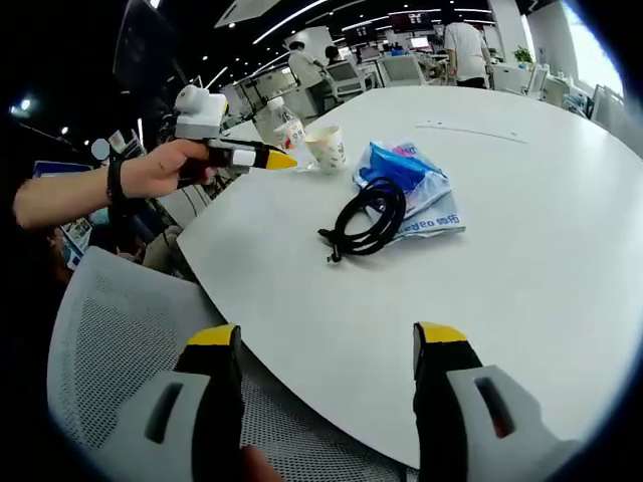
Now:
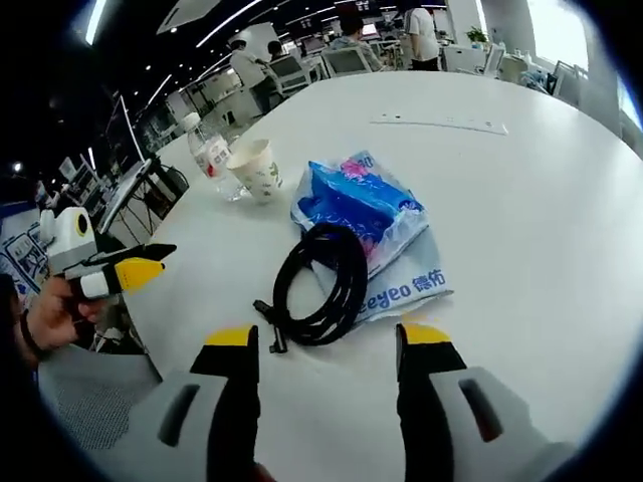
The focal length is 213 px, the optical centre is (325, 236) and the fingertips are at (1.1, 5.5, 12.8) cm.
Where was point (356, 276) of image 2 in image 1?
[397, 211]
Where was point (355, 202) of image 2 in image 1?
[400, 168]
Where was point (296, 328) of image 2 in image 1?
[351, 242]
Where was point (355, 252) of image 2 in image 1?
[398, 196]
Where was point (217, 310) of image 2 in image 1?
[284, 238]
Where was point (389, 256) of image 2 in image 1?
[421, 204]
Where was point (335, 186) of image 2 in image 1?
[387, 158]
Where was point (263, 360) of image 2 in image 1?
[319, 269]
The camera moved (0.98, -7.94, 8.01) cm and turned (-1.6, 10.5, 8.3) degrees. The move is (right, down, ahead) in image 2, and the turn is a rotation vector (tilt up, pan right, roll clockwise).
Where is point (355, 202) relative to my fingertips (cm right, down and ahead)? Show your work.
Match in image 1: (400, 168)
Lens distortion: too large to triangulate
Estimated depth ≈ 18.9 cm
Right of the camera = (x - centre x) · depth / focal length = (355 - 325) · 18.9 / 213 = 2.7 cm
Down from the camera = (y - centre y) · depth / focal length = (202 - 236) · 18.9 / 213 = -3.0 cm
Offset = (right, down, depth) - fingertips = (2.7, -3.0, 18.9) - (1.1, 5.5, 12.8) = (1.6, -8.5, 6.1) cm
Between the fingers? no
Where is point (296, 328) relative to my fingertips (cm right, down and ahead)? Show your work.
Match in image 1: (351, 242)
Lens distortion: too large to triangulate
Estimated depth ≈ 16.9 cm
Right of the camera ≈ -2.4 cm
Down from the camera ≈ 7.9 cm
Offset = (right, down, depth) - fingertips = (-2.4, 7.9, 16.9) - (1.1, 5.5, 12.8) = (-3.5, 2.4, 4.1) cm
Between the fingers? no
